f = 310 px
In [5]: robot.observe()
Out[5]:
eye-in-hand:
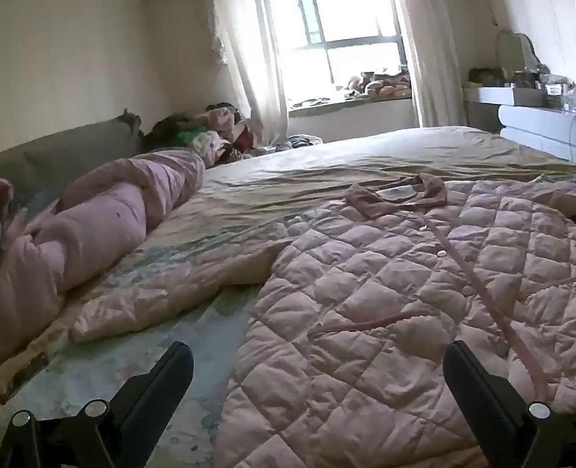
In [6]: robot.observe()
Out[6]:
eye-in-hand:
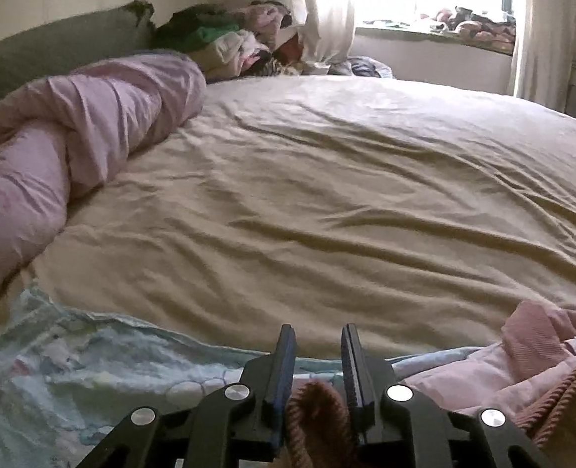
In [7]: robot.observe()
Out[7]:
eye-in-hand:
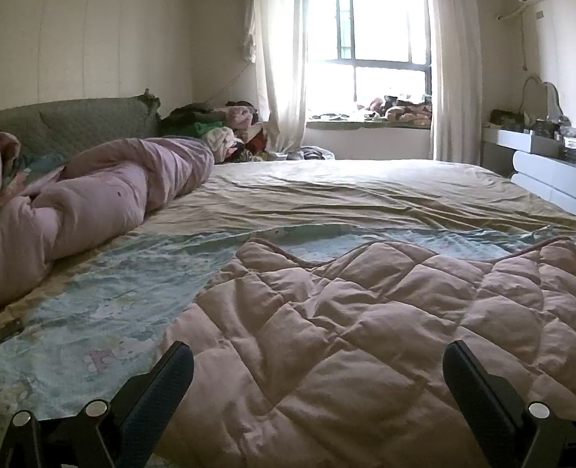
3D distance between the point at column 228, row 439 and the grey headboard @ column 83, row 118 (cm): 179.9
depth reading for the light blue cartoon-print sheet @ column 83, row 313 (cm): 45.6
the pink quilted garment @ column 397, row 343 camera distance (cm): 19.3
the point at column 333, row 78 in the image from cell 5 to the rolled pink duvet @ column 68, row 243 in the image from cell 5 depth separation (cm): 251.4
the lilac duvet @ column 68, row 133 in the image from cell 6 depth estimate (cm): 44.4
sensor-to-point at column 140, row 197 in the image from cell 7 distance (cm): 90.0
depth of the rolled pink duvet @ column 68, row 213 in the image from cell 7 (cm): 64.7
